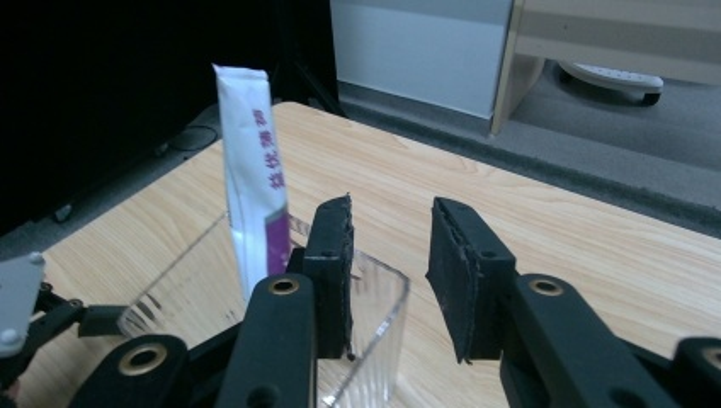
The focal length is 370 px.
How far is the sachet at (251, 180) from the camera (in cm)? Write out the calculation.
Actual span: about 2.9 cm
Edge pixels: (227, 183), (284, 178)
Span in the image = sqrt((284 - 227)^2 + (183 - 178)^2) = 57 px
Depth = focal length * actual span / span in the image = 370 * 2.9 / 57 = 18.8 cm
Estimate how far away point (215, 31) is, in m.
1.428
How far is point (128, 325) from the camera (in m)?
0.174
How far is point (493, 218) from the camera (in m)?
0.336
